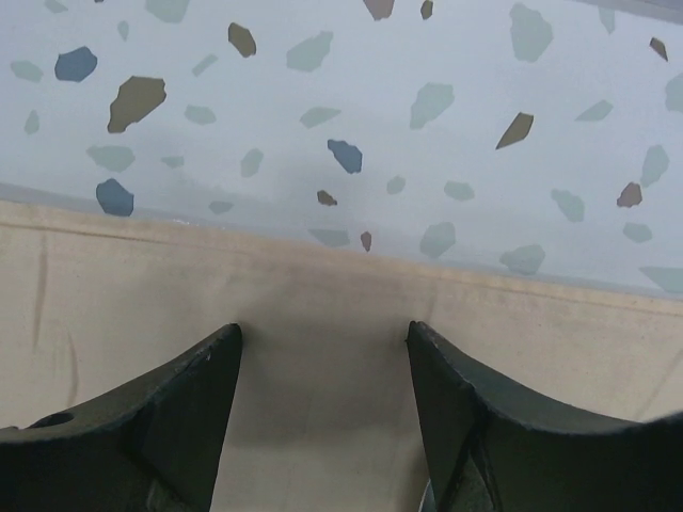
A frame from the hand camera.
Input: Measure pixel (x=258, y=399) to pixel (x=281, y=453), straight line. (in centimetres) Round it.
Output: They're about 2 cm apart.
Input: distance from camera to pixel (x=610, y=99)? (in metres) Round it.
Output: Roughly 0.16 m.
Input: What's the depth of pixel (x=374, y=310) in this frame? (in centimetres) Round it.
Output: It's 15 cm away.
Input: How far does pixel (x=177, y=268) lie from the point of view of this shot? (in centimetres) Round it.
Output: About 15 cm.
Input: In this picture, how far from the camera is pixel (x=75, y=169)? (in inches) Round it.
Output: The depth is 6 in.
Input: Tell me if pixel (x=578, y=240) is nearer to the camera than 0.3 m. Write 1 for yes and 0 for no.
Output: 1
